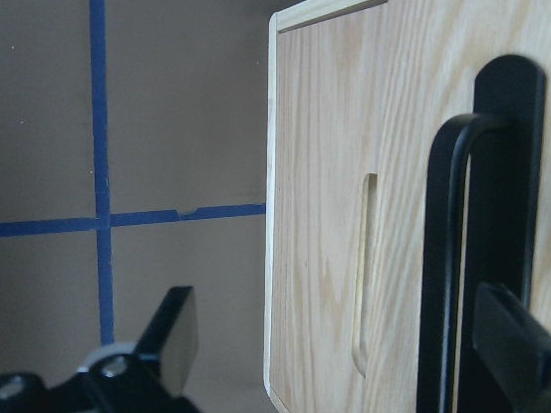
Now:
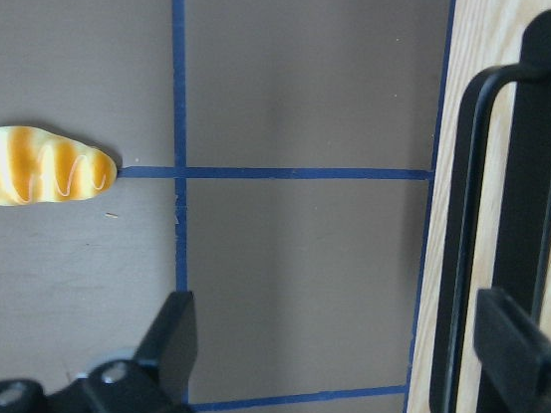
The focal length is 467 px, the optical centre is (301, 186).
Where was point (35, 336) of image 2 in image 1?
out of view
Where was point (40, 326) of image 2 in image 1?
out of view
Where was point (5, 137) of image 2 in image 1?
out of view
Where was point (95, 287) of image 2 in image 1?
out of view
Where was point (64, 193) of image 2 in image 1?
out of view
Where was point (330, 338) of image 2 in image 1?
out of view
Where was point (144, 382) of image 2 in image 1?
on the gripper
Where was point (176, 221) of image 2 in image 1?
out of view
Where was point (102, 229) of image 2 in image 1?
out of view
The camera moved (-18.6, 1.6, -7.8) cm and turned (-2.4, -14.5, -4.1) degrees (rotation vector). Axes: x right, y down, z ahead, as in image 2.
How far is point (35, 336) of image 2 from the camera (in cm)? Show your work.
Same point in image 1: out of view, so can't triangulate
Depth ≈ 40.8 cm
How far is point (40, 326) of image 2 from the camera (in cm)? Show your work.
Same point in image 1: out of view, so can't triangulate
Depth ≈ 40.6 cm
